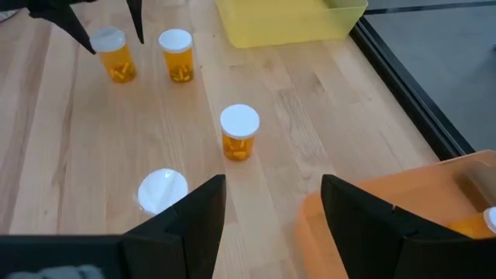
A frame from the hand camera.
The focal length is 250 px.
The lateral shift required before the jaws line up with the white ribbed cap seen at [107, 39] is 19.9 centimeters to the left.
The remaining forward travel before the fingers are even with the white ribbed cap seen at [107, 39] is 26.2 centimeters.
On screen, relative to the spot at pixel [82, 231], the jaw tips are higher.
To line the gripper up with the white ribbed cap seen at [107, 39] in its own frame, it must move 6.6 centimeters up.
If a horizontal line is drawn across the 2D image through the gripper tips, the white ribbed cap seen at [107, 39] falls above it.
